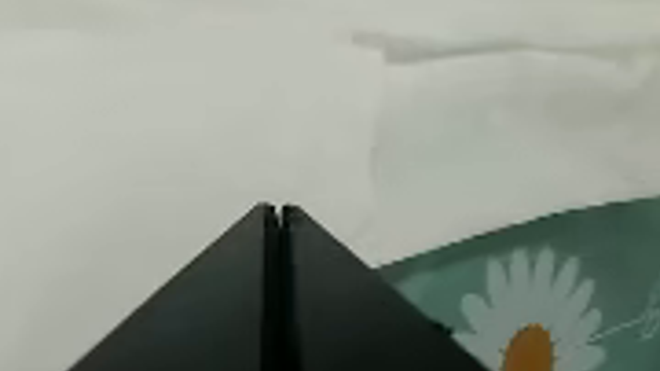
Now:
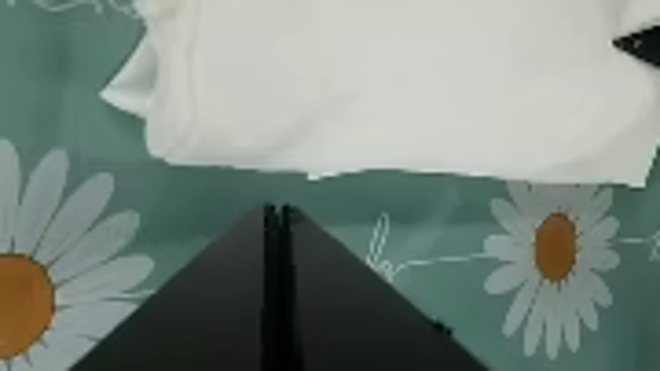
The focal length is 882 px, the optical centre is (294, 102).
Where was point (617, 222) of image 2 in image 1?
[599, 314]
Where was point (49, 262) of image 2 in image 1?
out of view
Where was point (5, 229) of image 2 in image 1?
out of view
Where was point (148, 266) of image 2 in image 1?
out of view
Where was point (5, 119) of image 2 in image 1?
out of view
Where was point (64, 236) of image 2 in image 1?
out of view
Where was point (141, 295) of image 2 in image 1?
out of view
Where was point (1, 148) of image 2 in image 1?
out of view
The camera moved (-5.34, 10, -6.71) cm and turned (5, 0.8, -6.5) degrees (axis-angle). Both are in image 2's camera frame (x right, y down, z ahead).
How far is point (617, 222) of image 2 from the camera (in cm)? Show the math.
Match in image 1: (599, 314)
Lens distortion: small
With the camera's turn undone = (599, 314) rotated by (-5, -0.8, 6.5) degrees = (562, 430)
Disparity in y = 430 - 222 = 208 px
Pixels from centre = 430 - 102 = 328 px
Depth = (focal length · move down - pixels from centre · move ahead) / disparity = (882 · 10 - 328 · (-6.71)) / 208 = (8820 - (-2200.88)) / 208 = 11020.88 / 208 = 53.0 cm
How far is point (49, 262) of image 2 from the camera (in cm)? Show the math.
Match in image 1: out of view, so can't triangulate
Depth by eye ≈ 32.8 cm
